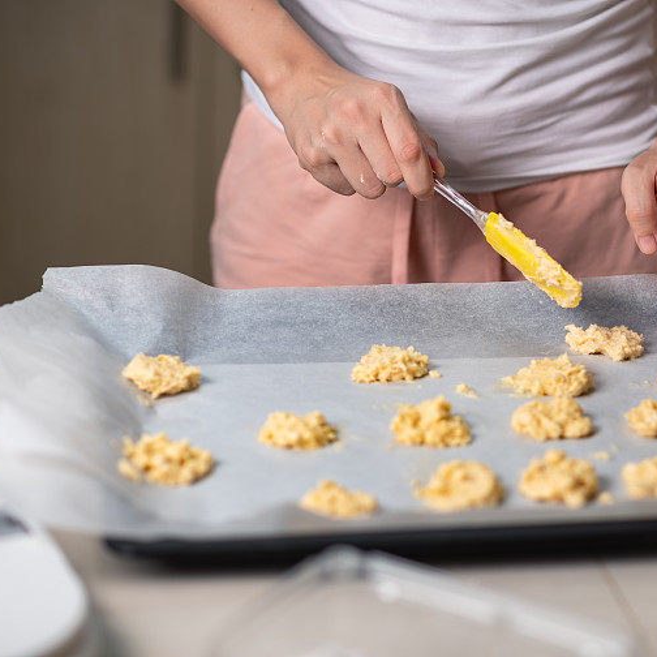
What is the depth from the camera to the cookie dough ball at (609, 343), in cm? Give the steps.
Opposite edges: (564, 340), (643, 344)
True size across the view ~ 8.4 cm
Size in pixels = sqrt((643 - 564)**2 + (344 - 340)**2) = 79 px
Focal length ~ 1100 px
Depth = focal length * true size / size in pixels = 1100 * 8.4 / 79 = 117.0 cm
